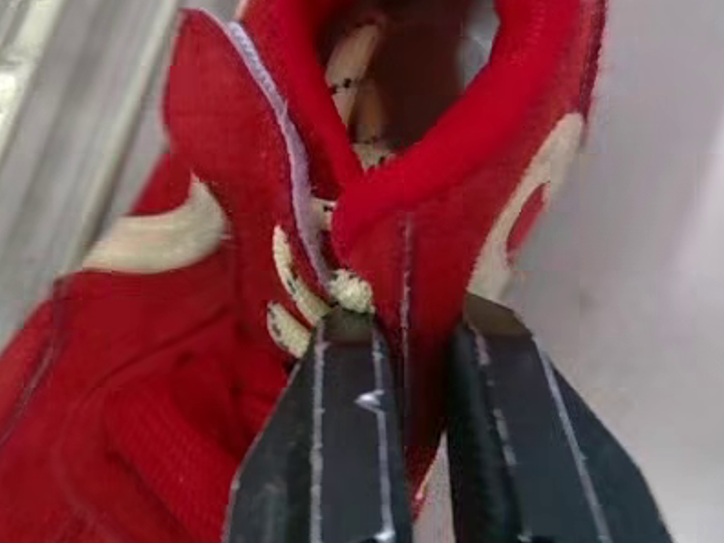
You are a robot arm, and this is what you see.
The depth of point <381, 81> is 0.116 meters.
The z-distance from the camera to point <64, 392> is 0.117 meters.
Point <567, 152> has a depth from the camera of 0.108 meters.
